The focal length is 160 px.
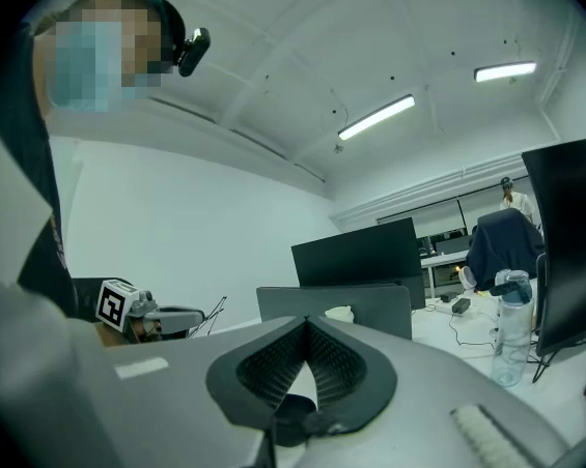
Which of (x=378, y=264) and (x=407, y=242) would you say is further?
(x=378, y=264)

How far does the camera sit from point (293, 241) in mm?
2492

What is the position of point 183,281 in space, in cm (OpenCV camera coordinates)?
(-107.9, 44.7, 134.3)

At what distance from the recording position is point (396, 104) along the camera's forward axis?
1365mm

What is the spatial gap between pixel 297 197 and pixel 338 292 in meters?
2.599

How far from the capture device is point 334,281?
2.301 ft

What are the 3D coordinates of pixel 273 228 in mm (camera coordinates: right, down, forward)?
(-292, -85, 2314)

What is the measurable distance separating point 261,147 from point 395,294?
302.6cm

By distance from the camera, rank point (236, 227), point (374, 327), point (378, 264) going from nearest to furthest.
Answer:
point (374, 327), point (378, 264), point (236, 227)

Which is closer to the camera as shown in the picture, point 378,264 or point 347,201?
point 378,264

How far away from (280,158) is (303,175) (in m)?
0.674

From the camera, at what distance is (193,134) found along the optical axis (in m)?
1.876

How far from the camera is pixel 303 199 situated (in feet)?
10.073

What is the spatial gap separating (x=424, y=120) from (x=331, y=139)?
184.6 cm

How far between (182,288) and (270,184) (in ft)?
6.431

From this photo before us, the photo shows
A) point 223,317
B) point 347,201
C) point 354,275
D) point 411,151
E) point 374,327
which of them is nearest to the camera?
point 374,327

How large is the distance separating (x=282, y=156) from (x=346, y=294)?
10.570 ft

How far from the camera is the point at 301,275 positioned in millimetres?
838

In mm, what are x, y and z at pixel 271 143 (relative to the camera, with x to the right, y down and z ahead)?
(-455, -1799, 2886)

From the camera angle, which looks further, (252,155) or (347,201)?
(347,201)

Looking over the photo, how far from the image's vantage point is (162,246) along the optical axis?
1304mm

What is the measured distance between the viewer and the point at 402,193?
2.496m

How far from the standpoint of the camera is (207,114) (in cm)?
208.1
